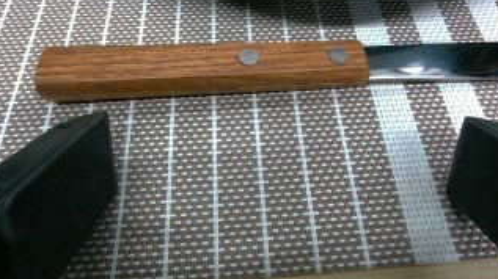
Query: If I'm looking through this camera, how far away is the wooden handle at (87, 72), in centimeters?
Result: The camera is 10 cm from the wooden handle at (87, 72).
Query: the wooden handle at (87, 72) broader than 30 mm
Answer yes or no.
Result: No
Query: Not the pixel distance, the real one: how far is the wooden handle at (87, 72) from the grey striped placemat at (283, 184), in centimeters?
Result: Just about 6 cm.
